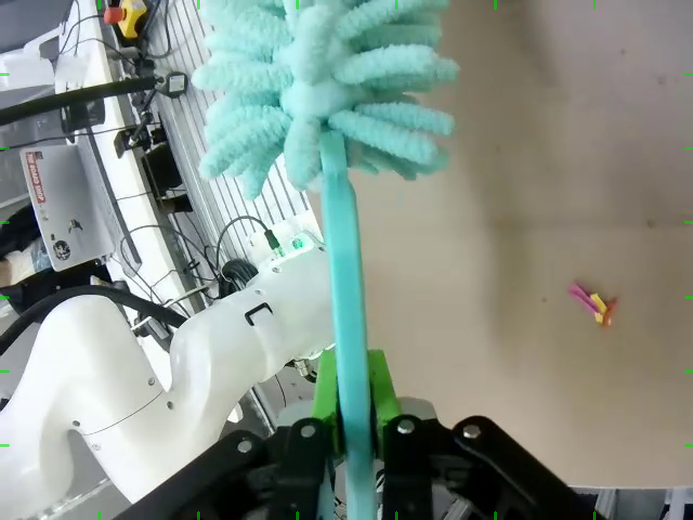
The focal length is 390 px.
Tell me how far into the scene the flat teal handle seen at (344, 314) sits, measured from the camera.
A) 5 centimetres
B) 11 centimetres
B
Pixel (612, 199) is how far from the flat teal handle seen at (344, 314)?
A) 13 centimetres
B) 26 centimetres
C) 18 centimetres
C
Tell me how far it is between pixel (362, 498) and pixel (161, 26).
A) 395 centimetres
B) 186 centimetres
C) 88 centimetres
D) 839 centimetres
C
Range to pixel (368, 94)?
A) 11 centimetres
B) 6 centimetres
A
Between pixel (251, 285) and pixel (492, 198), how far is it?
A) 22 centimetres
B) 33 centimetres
B
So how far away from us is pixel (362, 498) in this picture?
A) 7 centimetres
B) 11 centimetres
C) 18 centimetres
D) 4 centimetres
B
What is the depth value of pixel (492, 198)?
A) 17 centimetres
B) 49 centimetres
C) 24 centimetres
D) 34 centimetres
C
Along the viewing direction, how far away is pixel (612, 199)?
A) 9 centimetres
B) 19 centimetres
B
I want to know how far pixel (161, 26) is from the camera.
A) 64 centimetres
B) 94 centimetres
A
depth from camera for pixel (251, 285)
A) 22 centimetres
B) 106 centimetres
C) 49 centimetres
C
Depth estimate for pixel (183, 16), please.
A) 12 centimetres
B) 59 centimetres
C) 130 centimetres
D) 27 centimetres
B
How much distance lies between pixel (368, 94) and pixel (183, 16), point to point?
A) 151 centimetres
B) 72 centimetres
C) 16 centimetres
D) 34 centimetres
B
